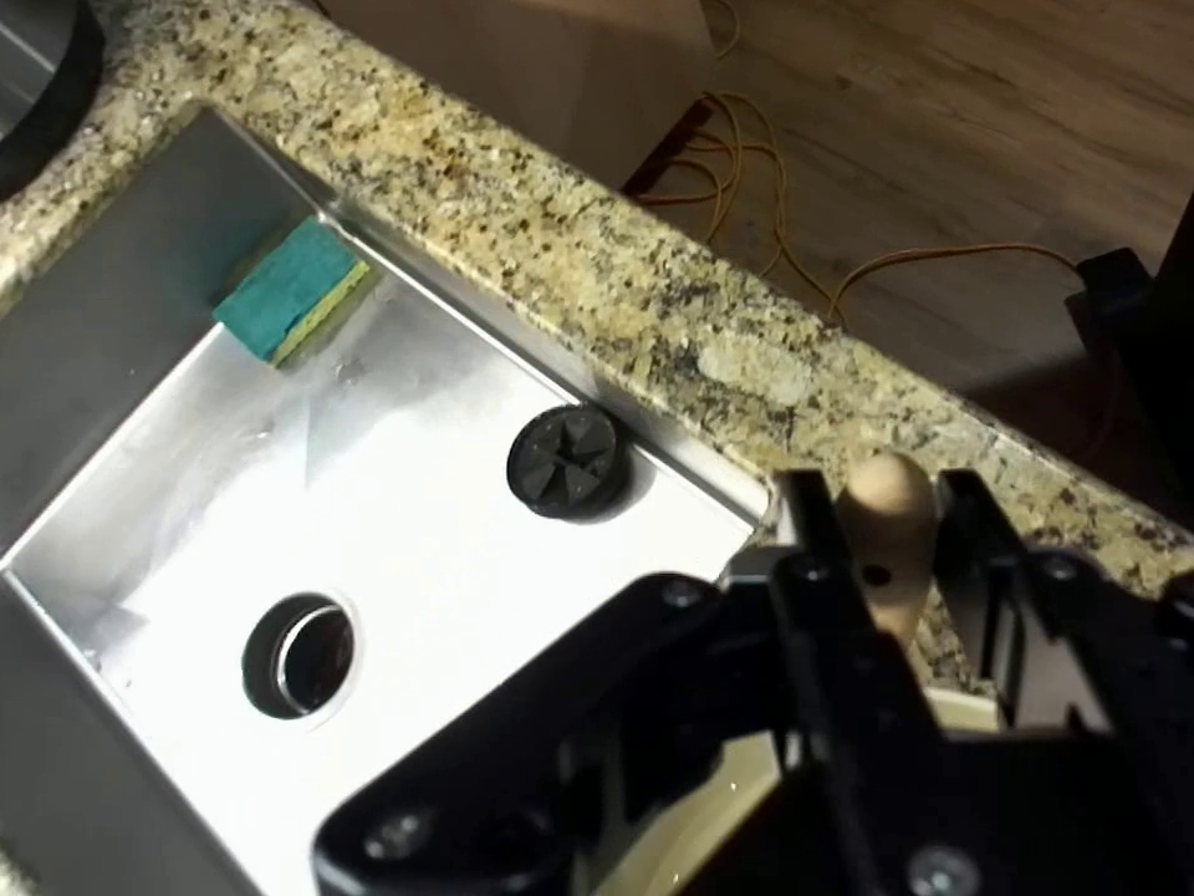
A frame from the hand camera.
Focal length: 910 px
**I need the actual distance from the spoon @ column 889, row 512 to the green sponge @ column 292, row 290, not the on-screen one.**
0.695 m

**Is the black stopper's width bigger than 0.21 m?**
No

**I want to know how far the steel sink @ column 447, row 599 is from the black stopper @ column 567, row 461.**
0.134 m

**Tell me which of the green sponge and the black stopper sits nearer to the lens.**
The black stopper

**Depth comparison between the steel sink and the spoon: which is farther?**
The steel sink

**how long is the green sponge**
0.112 m

